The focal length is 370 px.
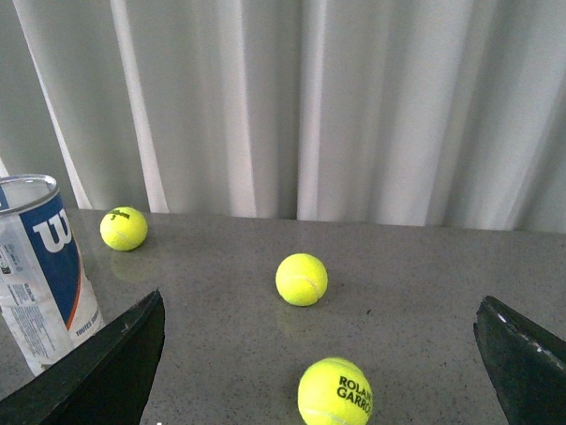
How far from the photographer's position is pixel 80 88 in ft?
2.014

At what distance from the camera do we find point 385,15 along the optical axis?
53.3cm

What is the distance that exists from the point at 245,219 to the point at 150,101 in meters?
0.261

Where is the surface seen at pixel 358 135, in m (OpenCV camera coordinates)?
(0.126, -0.129, 0.628)

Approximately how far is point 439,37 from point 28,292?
1.875ft

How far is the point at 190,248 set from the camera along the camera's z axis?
0.620 m

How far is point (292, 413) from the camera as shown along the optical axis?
36.0 centimetres

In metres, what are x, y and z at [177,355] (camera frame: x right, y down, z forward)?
(-0.121, 0.163, 0.422)

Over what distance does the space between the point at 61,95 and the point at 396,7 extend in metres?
0.533

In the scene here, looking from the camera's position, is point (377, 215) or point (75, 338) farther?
point (377, 215)

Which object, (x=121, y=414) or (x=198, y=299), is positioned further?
(x=198, y=299)

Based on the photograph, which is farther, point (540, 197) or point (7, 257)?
point (540, 197)

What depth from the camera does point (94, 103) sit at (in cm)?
63.6

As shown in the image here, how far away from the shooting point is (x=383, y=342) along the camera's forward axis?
1.451 ft

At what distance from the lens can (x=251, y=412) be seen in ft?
1.185

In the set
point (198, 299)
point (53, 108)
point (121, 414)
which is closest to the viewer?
point (121, 414)

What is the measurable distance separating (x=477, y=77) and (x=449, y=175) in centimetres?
16.7

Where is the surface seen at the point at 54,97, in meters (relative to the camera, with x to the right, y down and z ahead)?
(-0.367, -0.186, 0.600)

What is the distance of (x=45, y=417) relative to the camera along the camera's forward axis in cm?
5.8

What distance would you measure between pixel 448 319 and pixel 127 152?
602mm

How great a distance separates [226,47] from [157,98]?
138 mm

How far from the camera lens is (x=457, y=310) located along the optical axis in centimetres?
49.2

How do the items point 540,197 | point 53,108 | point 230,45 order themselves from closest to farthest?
point 230,45 → point 53,108 → point 540,197
